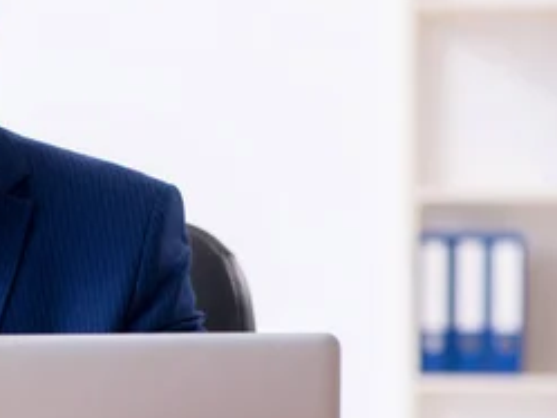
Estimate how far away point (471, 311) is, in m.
3.854
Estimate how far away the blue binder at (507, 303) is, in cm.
383.0
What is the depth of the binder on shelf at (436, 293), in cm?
384.4
